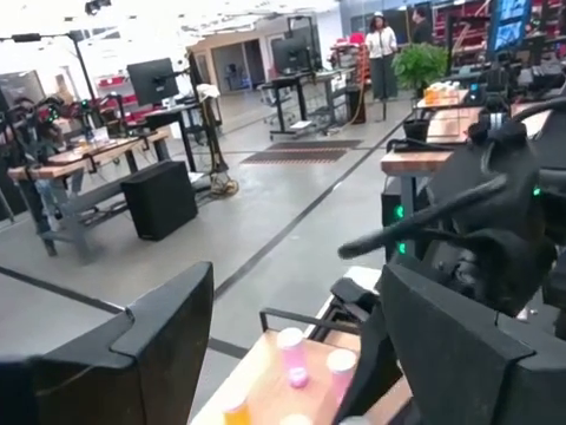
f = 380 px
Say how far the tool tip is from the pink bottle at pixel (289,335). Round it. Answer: 0.32 m
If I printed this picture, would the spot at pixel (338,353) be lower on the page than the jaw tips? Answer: yes
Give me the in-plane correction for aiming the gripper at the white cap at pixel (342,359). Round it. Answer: right by 0.06 m and down by 0.19 m
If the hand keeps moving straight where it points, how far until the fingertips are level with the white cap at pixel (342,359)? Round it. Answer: 0.19 m
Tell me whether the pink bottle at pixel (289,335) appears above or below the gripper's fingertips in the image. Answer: below
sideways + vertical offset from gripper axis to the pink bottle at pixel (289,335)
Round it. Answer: right by 0.01 m and down by 0.20 m
